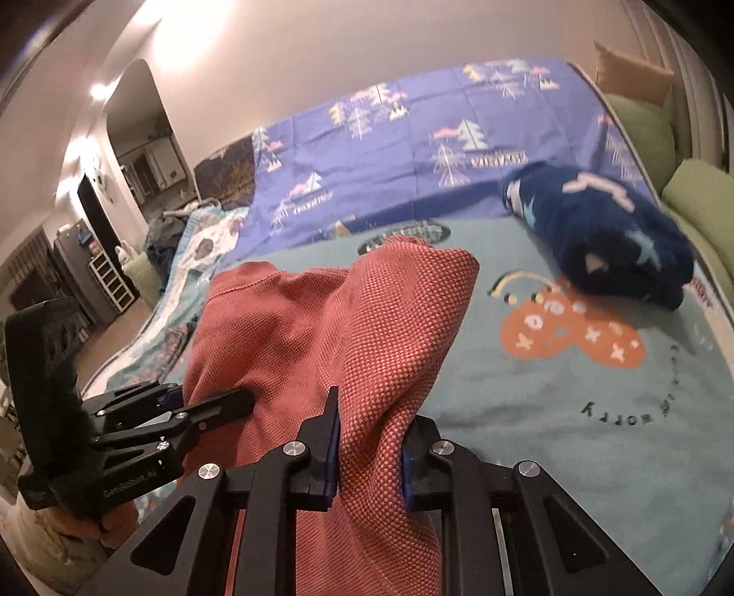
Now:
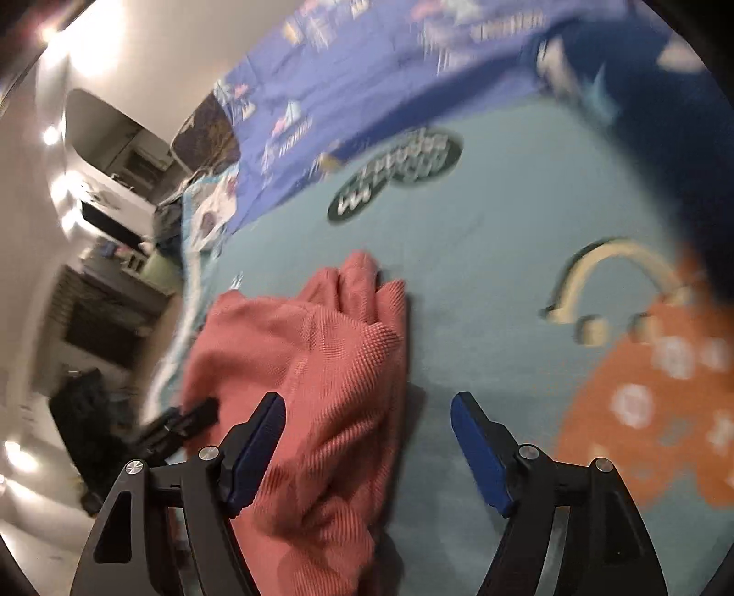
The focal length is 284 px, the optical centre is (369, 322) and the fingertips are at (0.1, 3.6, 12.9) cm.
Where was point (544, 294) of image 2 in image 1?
[488, 286]
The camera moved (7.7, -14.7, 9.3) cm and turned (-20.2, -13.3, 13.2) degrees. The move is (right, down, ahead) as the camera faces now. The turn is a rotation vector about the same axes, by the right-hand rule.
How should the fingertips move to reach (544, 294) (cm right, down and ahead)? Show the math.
Match in image 1: (488, 286)
Lens distortion: large, but it has little effect on this depth
With the camera's turn undone = (488, 286) rotated by (20.2, 13.3, -13.2) degrees = (573, 115)
Parallax in y = 115 − 294 = -179 px
Pixels from centre = 115 − 322 = -207 px
Depth = (focal length × move down − pixels from centre × move ahead) / parallax = (284 × (-14.7) − (-207) × 9.3) / (-179) = (-4174.8 − (-1925.1)) / (-179) = -2249.7 / (-179) = 12.6 cm
Right of the camera ≈ 9.1 cm
Down from the camera ≈ -1.5 cm
Offset = (right, down, depth) − fingertips = (9.1, -1.5, 12.6) − (0.1, 3.6, 12.9) = (9.0, -5.1, -0.3) cm
Between the fingers? no
